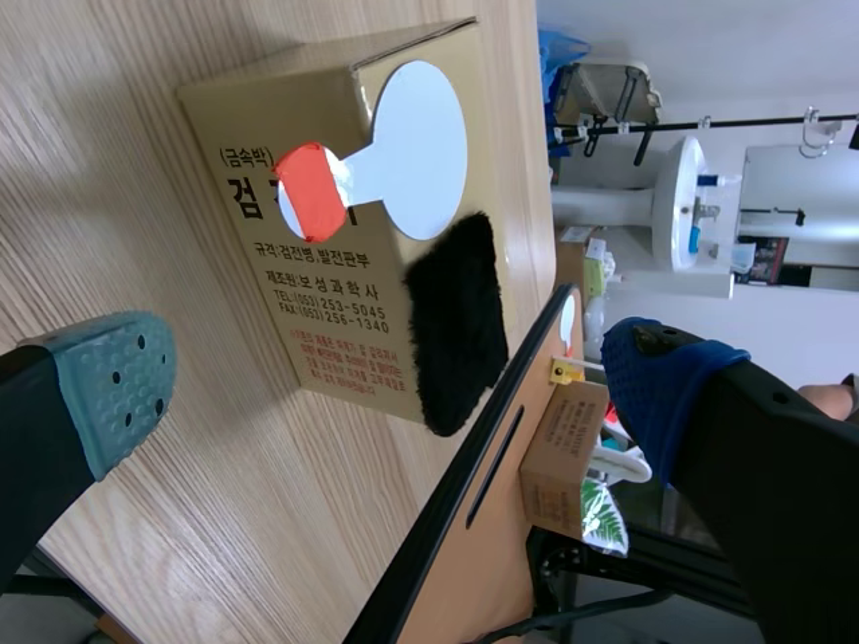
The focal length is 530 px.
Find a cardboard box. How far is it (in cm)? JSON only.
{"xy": [553, 468], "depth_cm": 66.9}
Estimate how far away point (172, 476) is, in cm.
25.2
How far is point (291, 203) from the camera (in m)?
0.160
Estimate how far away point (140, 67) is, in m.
0.214
